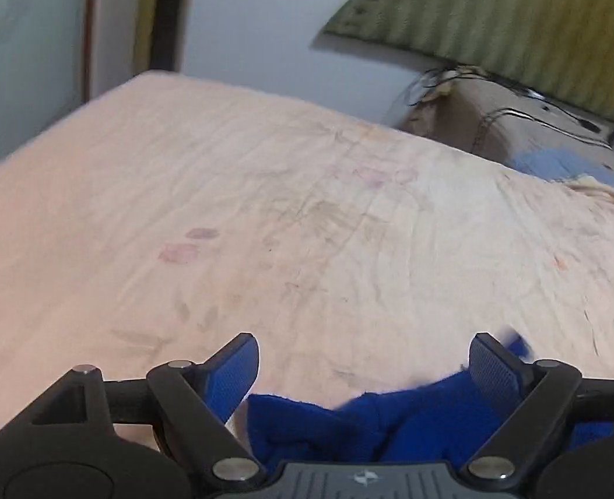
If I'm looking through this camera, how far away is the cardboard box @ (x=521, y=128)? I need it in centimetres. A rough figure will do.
86 centimetres

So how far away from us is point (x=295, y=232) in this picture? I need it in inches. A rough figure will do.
14 inches

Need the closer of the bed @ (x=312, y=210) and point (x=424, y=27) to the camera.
the bed @ (x=312, y=210)

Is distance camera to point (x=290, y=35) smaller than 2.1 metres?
yes

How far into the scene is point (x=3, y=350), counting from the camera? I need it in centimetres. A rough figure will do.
21 centimetres

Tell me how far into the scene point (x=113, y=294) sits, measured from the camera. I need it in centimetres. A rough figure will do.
26 centimetres

